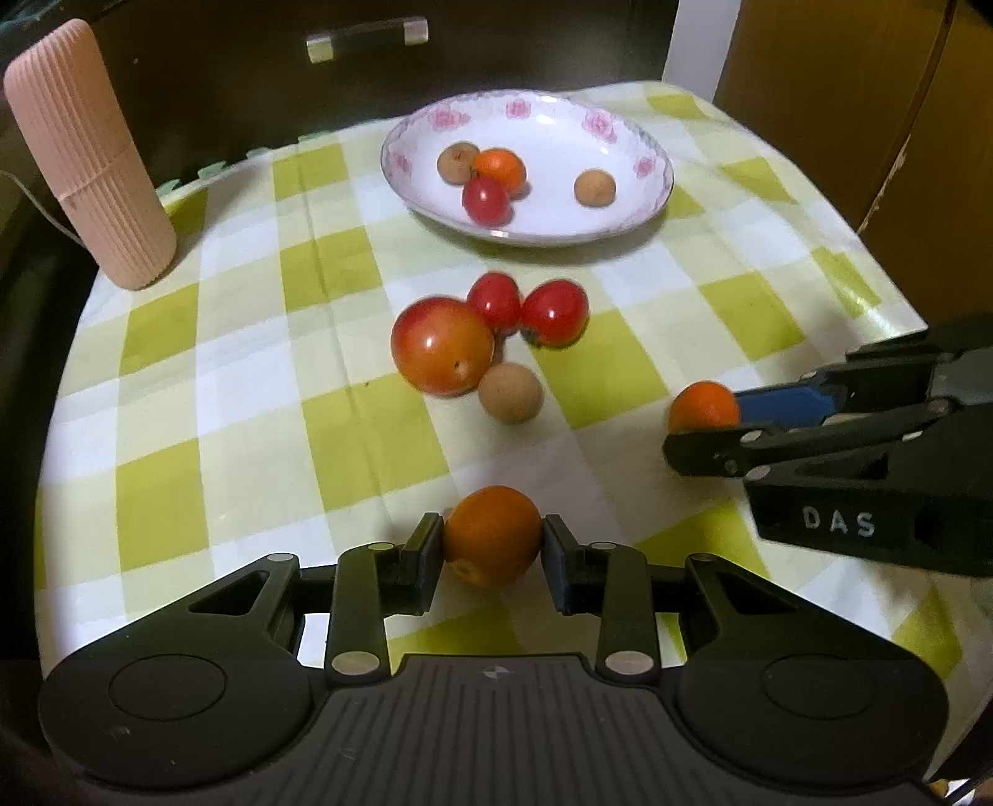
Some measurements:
(1) Which way does the plated cherry tomato seen at [485, 200] have to go in the picture to reach the matte tan longan seen at [510, 392]? Up or down?
Solution: down
(2) The plated cherry tomato seen at [485, 200] won't move. To reach it, does the large glossy round tomato seen at [441, 345] go up or down in the image?
Solution: up
(3) is the lone longan seen at [594, 186] left or right of the large glossy round tomato seen at [441, 345] in this picture?
Solution: right
